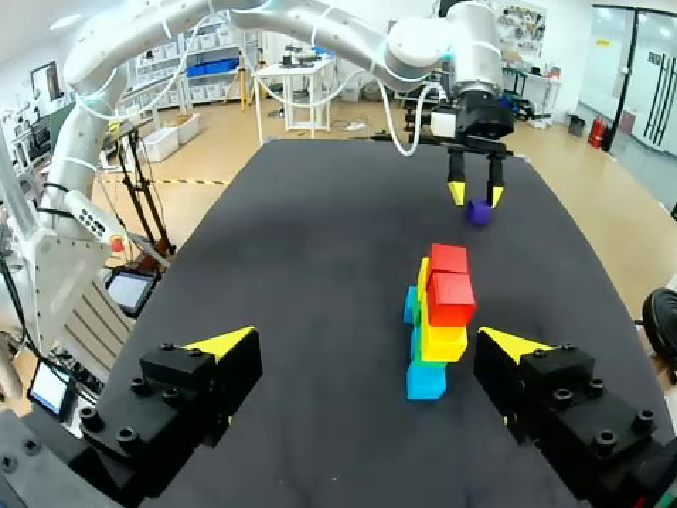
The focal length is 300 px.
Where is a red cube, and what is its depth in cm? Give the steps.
Position in the image: (449, 293)
Edge pixels: (451, 273), (451, 326)
Size in the image = 326 − 273 = 53 px
Actual size ≈ 3.9 cm
Distance from the camera = focal length × actual size ÷ size in the image = 300 × 3.9 ÷ 53 = 22.1 cm
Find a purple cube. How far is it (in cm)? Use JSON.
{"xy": [478, 212], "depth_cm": 46.9}
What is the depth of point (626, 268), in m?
1.497
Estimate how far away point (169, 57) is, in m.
3.307
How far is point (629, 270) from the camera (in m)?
1.472
